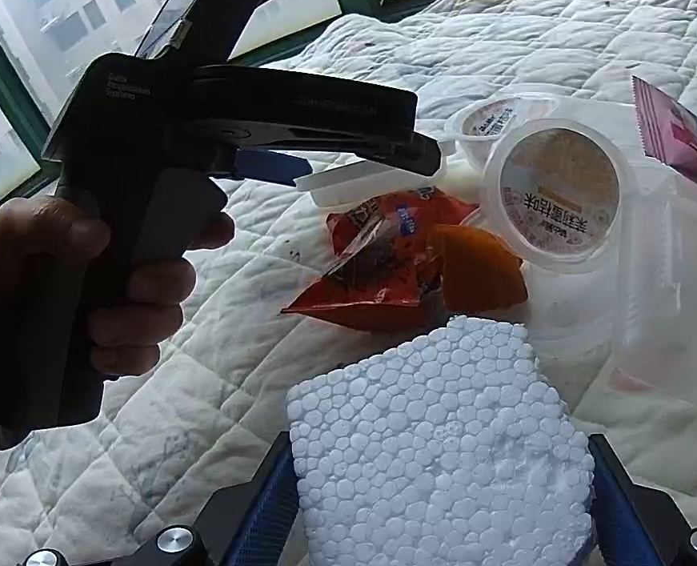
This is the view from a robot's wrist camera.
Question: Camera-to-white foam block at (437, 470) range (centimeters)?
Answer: Around 9.4cm

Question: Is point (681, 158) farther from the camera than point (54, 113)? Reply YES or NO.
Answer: NO

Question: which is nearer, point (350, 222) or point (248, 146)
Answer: Point (248, 146)

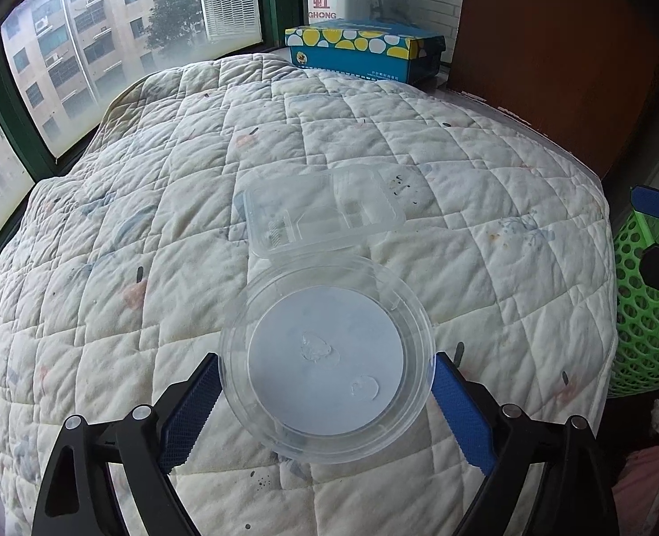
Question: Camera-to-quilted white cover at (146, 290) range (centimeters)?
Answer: Around 15.9cm

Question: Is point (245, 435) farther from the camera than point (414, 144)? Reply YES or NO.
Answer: NO

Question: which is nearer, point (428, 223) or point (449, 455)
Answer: Point (449, 455)

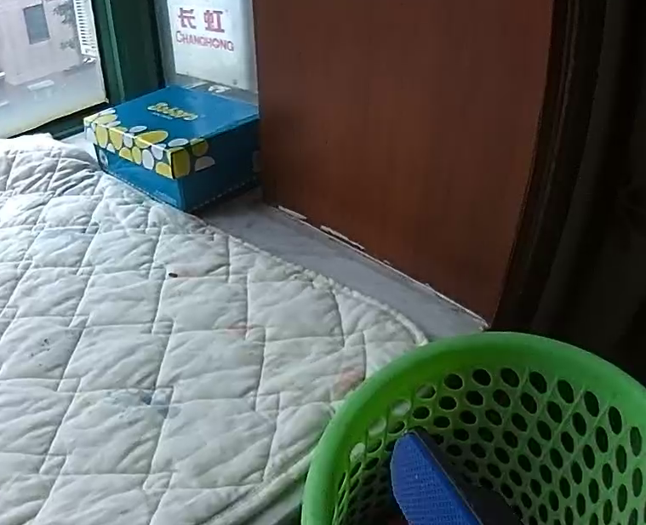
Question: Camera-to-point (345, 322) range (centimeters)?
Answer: Around 43.4cm

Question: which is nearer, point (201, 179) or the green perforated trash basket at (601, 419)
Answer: The green perforated trash basket at (601, 419)

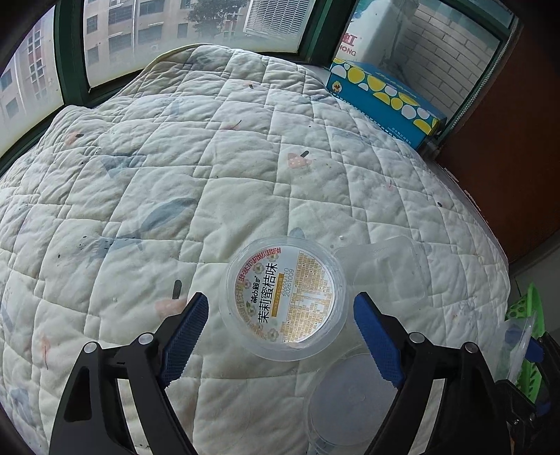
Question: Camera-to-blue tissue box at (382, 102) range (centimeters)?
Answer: Around 28.3cm

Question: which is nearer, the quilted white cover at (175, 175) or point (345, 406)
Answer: Point (345, 406)

